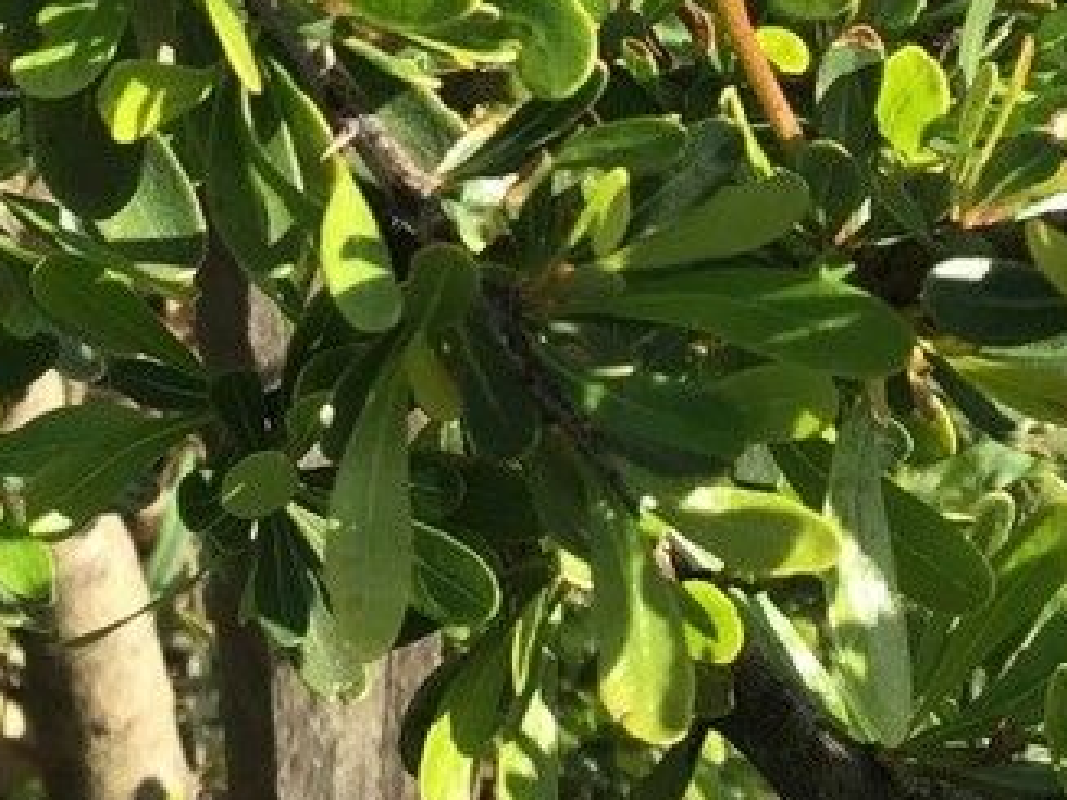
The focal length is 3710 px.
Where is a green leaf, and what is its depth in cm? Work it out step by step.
Position in the image: (866, 586)
Opposite edges: (856, 403), (879, 746)
Size in pixels = √((879 - 856)² + (746 - 403)²) = 344 px
Physical size ≈ 4.4 cm
Depth = focal length × physical size / size in pixels = 3710 × 4.4 / 344 = 47.5 cm
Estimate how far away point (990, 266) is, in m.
0.460
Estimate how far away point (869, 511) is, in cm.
47.5
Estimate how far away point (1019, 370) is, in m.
0.478
